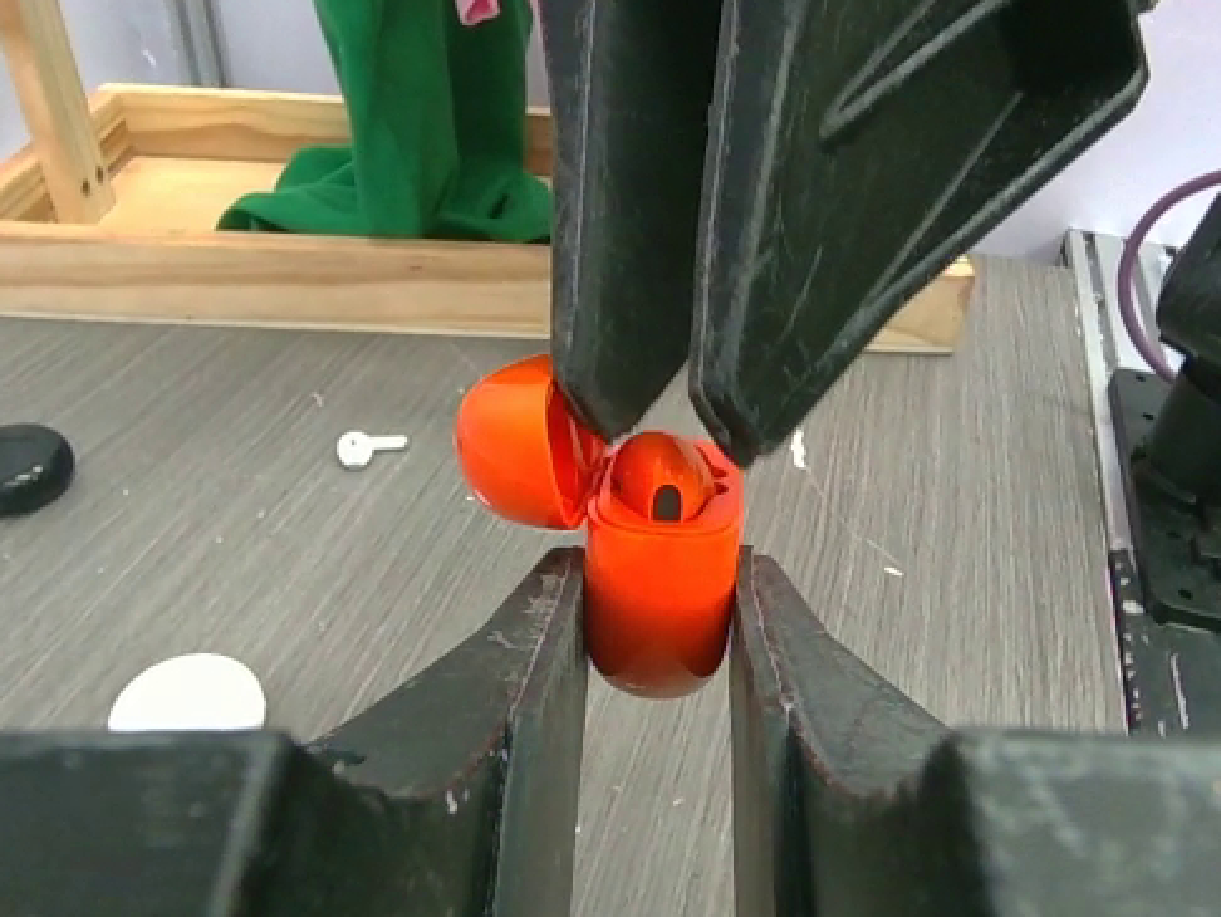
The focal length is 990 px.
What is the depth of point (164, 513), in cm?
42.8
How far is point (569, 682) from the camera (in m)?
0.116
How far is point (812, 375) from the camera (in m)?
0.112
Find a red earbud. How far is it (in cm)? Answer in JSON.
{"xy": [664, 481], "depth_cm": 12.6}
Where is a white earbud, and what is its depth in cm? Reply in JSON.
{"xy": [373, 445], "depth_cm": 47.2}
